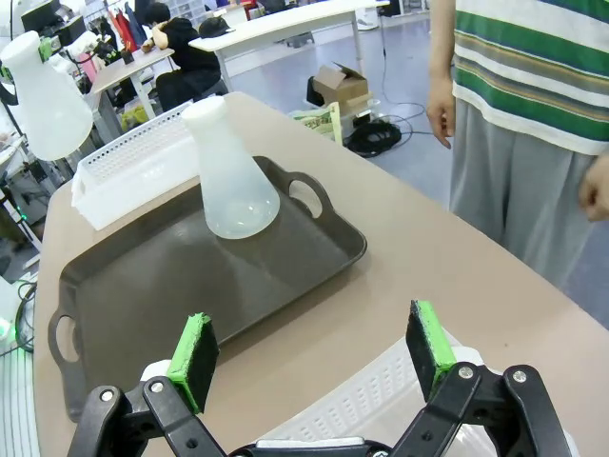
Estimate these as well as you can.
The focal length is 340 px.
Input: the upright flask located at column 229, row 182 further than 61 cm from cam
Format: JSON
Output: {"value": false}
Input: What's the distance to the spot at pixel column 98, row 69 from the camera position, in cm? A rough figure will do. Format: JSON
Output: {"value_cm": 322}
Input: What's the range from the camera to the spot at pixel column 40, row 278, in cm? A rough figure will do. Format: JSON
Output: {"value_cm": 50}
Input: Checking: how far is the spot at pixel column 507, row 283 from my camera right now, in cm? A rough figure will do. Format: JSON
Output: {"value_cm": 32}
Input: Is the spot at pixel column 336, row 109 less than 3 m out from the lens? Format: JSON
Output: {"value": true}
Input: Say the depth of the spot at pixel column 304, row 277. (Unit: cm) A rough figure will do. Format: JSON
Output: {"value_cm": 38}
